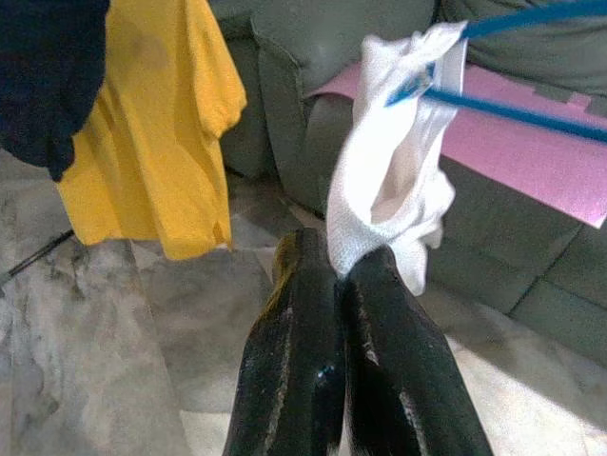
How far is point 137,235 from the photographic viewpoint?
877 mm

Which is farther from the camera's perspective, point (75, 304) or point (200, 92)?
point (75, 304)

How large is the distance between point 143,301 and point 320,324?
0.945 meters

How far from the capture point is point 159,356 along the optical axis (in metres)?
0.818

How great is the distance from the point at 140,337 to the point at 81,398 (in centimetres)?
15.2

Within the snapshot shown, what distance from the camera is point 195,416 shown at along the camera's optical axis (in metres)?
0.735

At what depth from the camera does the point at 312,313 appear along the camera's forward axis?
0.206ft

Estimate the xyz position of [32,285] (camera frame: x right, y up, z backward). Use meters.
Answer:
(-0.669, -0.141, -0.959)

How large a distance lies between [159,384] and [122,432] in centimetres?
10.1

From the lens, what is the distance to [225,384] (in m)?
0.775

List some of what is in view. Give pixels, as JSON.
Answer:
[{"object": "white cloth", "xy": [389, 190]}]

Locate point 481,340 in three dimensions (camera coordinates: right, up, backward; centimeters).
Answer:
(39.4, -24.8, -85.0)

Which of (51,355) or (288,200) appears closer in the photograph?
(51,355)

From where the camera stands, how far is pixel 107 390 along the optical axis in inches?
30.43

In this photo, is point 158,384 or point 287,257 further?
point 158,384

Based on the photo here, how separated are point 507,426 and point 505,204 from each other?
1.431ft

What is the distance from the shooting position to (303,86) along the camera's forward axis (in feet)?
2.495

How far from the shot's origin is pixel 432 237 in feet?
0.408
